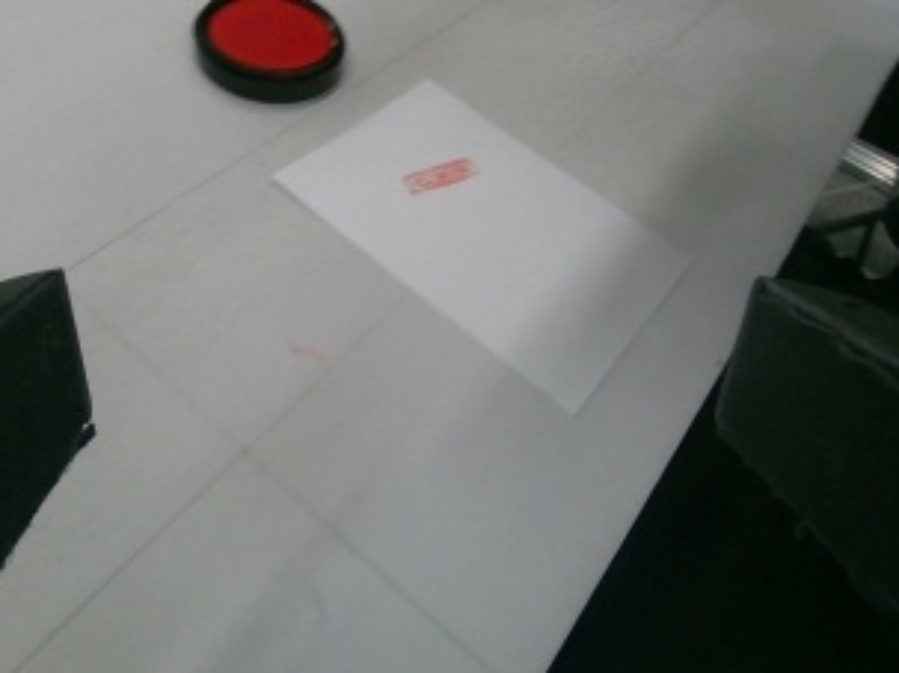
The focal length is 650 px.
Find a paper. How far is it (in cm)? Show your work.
Position in the image: (496, 235)
Opposite edges: (359, 124), (630, 336)
Size in the image = √((630 − 359)² + (336 − 124)²) = 344 px
Real size ≈ 14.7 cm
Distance from the camera = focal length × real size ÷ size in the image = 650 × 14.7 ÷ 344 = 27.8 cm
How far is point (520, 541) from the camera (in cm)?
20.1
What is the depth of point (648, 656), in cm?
19.5
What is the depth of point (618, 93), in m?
0.331
